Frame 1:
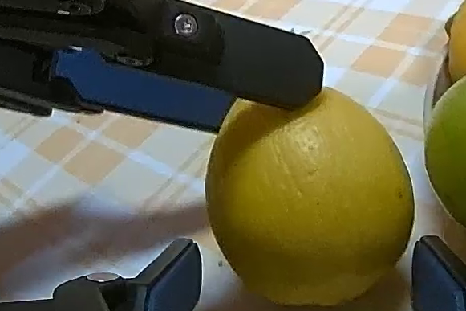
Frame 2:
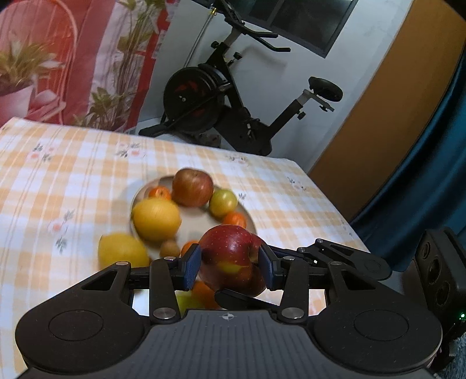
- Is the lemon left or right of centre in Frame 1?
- right
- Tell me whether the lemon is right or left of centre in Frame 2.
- left
